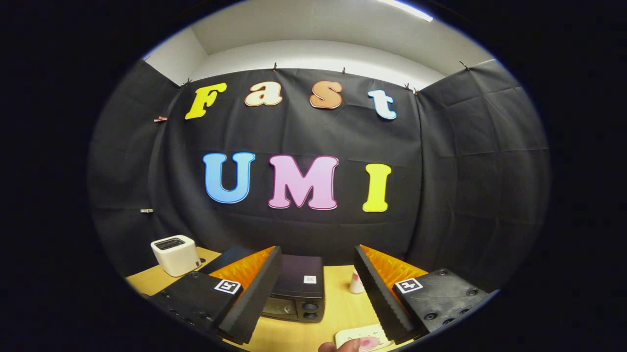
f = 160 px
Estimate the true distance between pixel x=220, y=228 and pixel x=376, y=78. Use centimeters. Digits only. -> 153.0
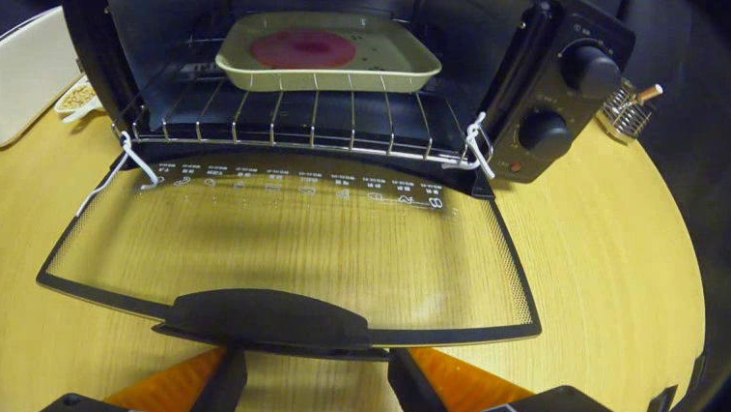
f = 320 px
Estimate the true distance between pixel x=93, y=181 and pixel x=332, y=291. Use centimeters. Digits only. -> 22.7
